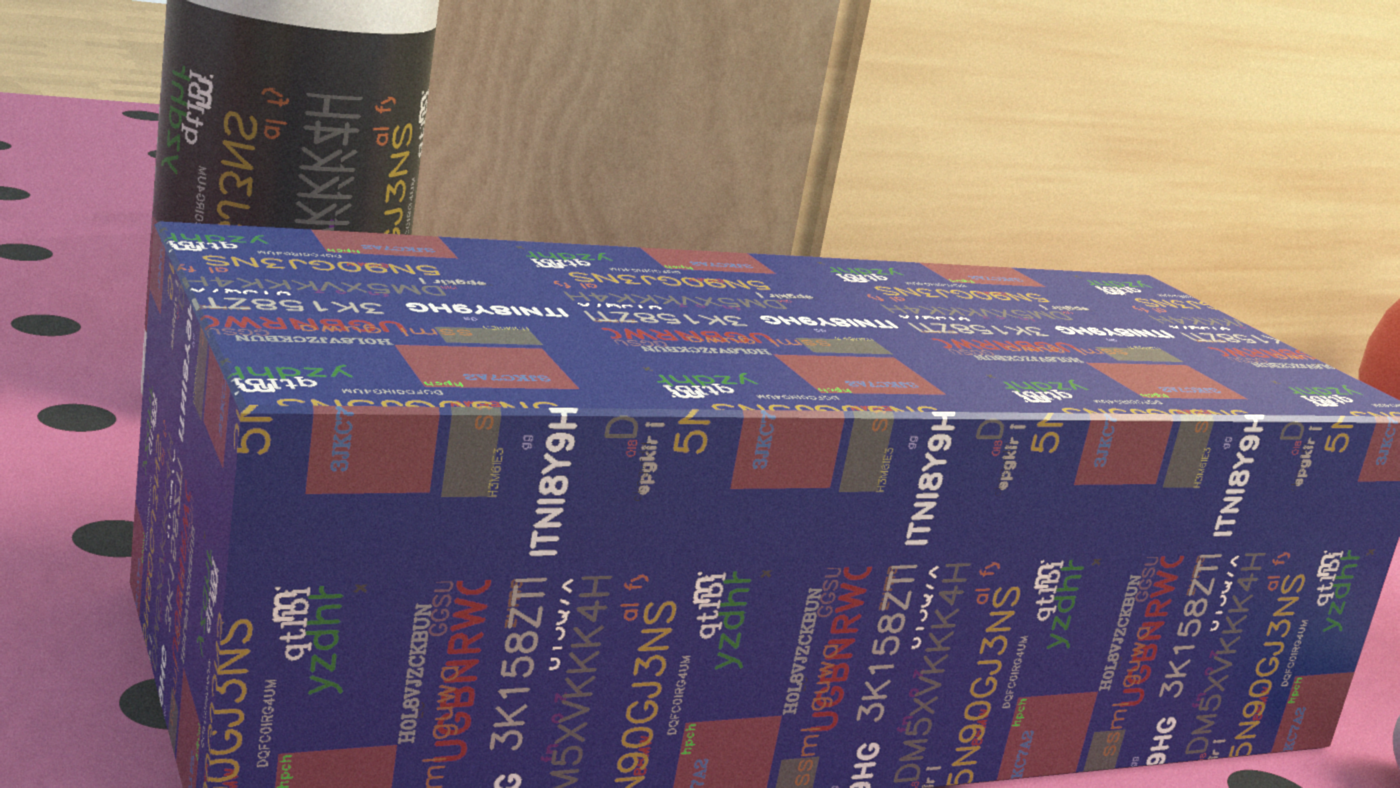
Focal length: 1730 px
- What is the depth value of the box near (732, 518)?
- 0.250m
- How do pixel (987, 159) and pixel (1175, 392) compare, which is closer to the camera?
- pixel (1175, 392)
- Pixel (1079, 323) or pixel (887, 361): which one is nearer the camera?
- pixel (887, 361)
- What's the z-distance of pixel (1047, 768) from the camera?
- 0.296m
- Distance of pixel (122, 517) from the lens?
- 0.331m
- At what distance from the camera does pixel (617, 354) appear?
- 0.259m
